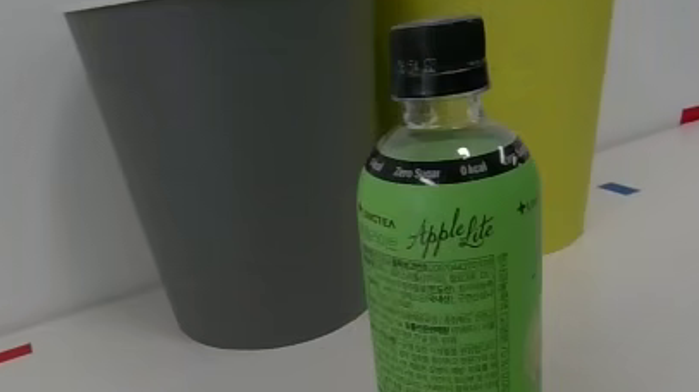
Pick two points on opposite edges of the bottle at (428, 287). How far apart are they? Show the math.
Real size ≈ 6.1 cm
Edges: (365, 287), (541, 287)
Apparent size = 541 − 365 = 176 px
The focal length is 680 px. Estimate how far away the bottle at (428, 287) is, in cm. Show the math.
Distance = focal length × real size ÷ apparent size = 680 × 6.1 ÷ 176 = 23.6 cm
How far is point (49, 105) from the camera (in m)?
0.50
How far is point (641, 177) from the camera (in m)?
0.66
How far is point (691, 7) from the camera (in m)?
0.76
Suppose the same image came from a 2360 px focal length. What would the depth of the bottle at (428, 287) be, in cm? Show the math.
Distance = focal length × real size ÷ apparent size = 2360 × 6.1 ÷ 176 = 81.8 cm
